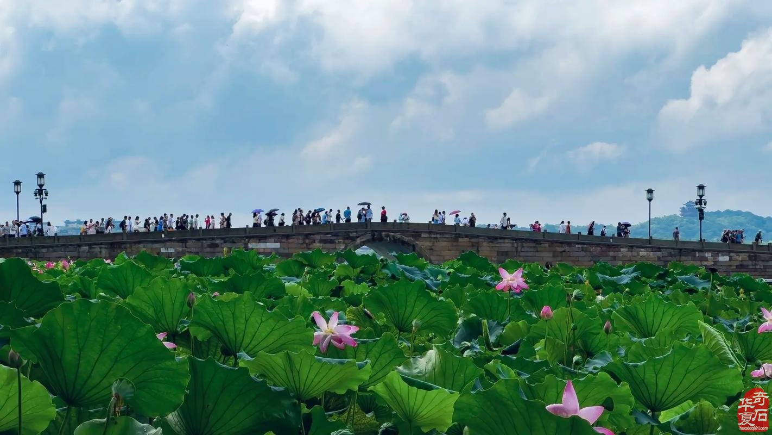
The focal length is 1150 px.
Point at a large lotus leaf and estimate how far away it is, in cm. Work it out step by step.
Location: (103, 356)
Edge pixels: (14, 330), (184, 387)
Size in pixels = √((184 − 14)² + (387 − 330)²) = 179 px
Real size ≈ 55.0 cm
Depth = focal length × real size ÷ size in pixels = 1150 × 55.0 ÷ 179 = 353.4 cm
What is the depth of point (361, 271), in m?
4.642
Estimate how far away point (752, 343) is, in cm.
391.4
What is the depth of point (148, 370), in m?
3.527
